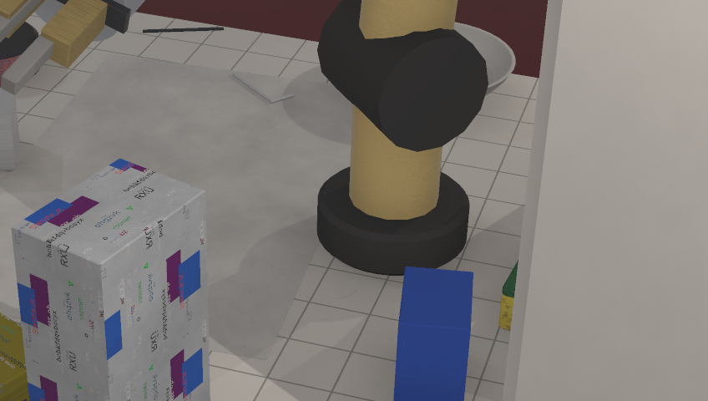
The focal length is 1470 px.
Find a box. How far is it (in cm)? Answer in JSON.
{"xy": [433, 335], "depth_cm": 90.0}
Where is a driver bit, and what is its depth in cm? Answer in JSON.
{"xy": [183, 29], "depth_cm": 138.3}
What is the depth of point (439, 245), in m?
1.049
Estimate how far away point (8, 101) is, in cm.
115.5
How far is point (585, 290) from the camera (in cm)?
72.7
